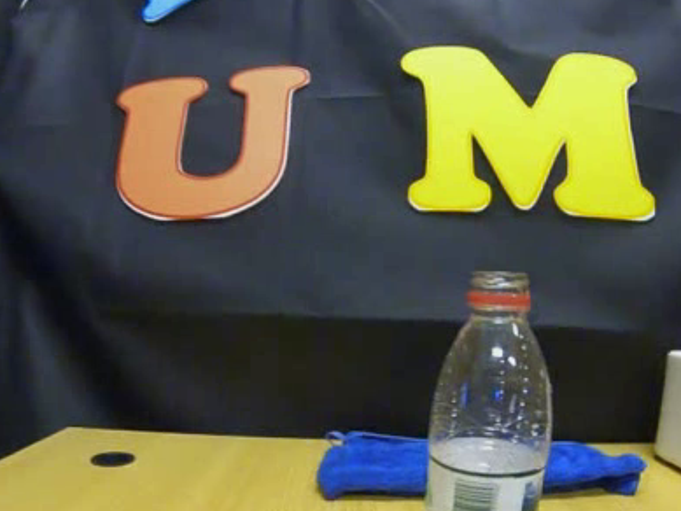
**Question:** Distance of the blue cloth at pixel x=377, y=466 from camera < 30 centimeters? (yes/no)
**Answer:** No.

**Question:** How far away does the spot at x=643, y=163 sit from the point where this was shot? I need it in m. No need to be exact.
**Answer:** Looks like 0.68 meters.

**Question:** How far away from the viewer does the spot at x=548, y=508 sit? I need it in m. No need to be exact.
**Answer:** Looks like 0.42 meters.

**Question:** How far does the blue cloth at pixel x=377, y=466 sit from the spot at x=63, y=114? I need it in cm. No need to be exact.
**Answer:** I'd say 74 centimeters.

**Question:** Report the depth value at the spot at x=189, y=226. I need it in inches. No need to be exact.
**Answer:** Approximately 28 inches.

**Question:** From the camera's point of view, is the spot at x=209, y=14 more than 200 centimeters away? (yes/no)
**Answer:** No.

